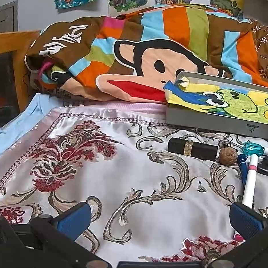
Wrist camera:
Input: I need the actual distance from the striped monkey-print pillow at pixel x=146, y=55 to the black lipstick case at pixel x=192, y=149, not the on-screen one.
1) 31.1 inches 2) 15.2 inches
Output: 2)
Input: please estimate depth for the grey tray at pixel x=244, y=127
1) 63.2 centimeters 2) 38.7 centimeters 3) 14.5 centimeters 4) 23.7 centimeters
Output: 2)
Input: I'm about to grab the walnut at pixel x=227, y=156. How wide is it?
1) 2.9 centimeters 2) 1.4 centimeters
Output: 1)
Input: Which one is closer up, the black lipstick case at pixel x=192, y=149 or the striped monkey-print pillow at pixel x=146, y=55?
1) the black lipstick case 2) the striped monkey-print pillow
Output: 1)
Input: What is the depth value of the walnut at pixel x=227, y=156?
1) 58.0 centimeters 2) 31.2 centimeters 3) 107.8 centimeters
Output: 2)
